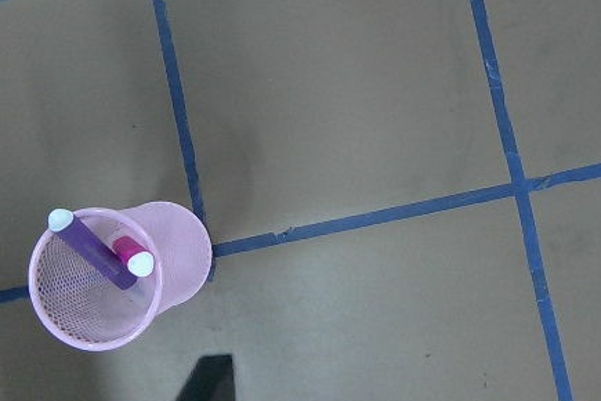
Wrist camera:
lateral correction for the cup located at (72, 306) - Left
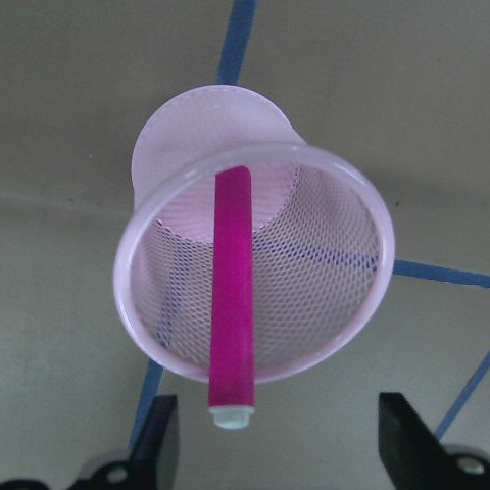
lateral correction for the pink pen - Left
